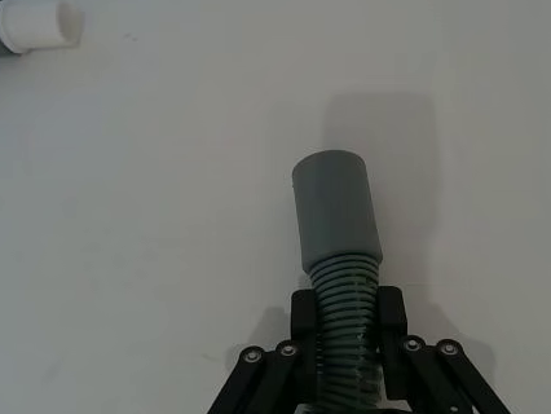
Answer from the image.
> Is the surface at x=122, y=142 nearer than 10 centimetres to the camera or not? Reply YES or NO.
NO
> Is the surface at x=521, y=356 nearer than 40 centimetres to the camera or not? Reply YES or NO.
YES
> Is the surface at x=197, y=100 nearer than 30 centimetres to the camera or not? Reply YES or NO.
YES
